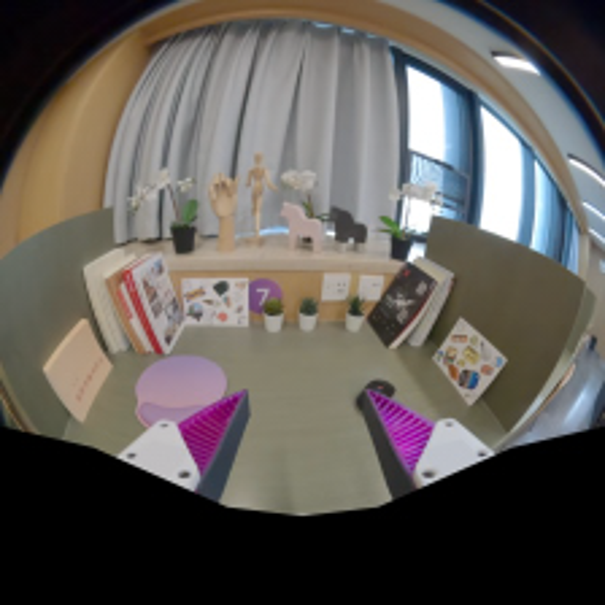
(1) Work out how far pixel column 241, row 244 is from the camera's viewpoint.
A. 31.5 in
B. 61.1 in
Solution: A
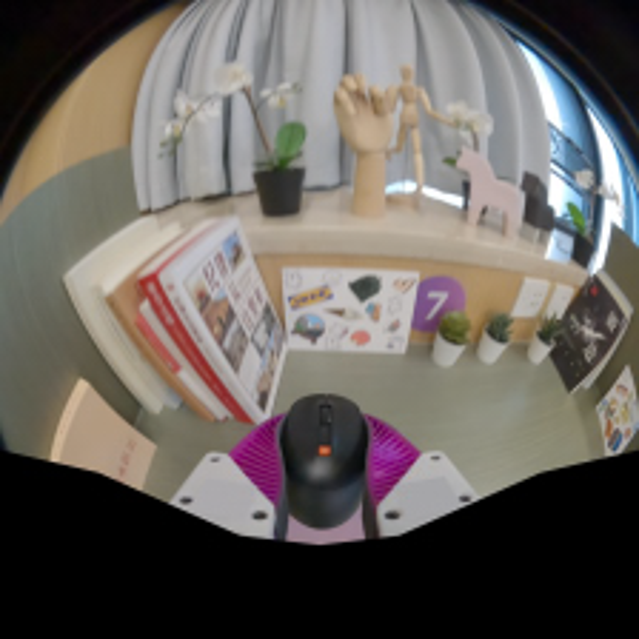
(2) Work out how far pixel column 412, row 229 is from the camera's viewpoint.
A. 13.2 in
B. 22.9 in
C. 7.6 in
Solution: A
